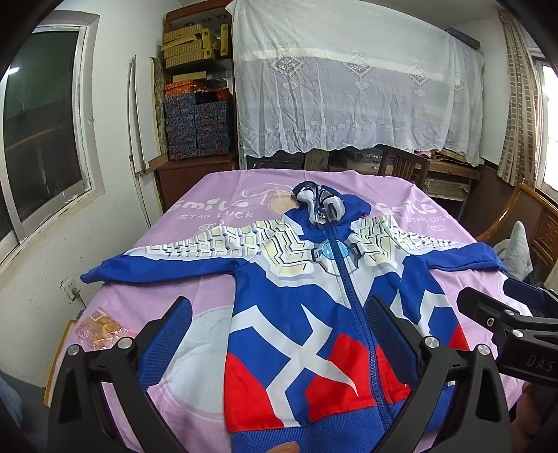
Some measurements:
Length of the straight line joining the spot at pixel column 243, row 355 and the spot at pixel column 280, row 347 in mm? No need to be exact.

~46 mm

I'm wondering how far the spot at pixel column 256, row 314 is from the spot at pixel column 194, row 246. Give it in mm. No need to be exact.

Estimated: 209 mm.

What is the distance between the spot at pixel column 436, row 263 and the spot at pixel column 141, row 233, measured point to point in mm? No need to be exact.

~1597 mm

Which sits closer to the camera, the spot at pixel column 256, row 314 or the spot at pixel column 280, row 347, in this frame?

That's the spot at pixel column 280, row 347.

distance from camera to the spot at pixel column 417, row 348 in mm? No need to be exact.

I'd estimate 61 mm.

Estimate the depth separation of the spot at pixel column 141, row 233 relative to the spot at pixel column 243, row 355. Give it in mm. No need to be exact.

My estimate is 1074 mm.

